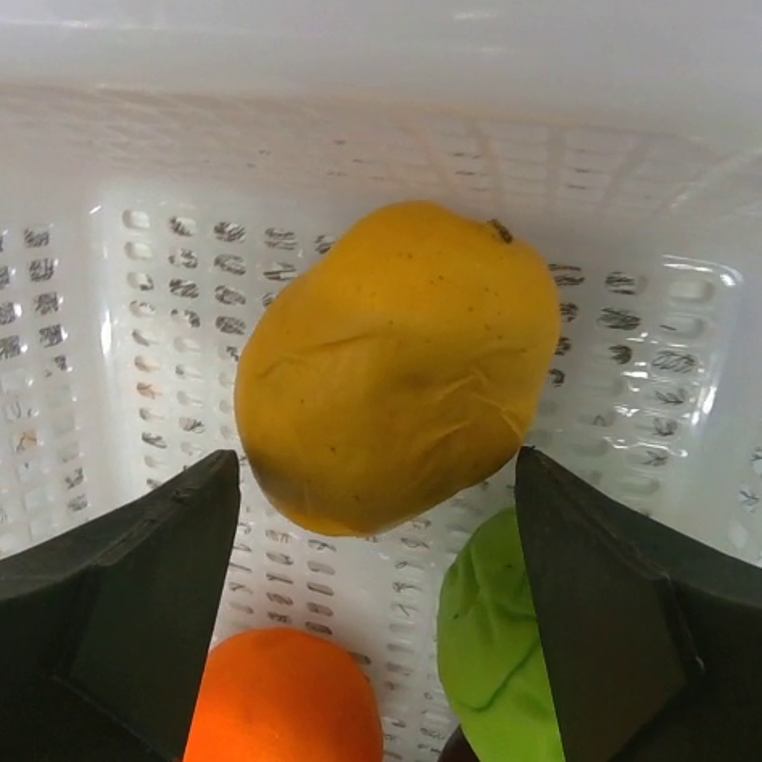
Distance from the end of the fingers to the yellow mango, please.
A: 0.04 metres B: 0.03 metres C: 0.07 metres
B
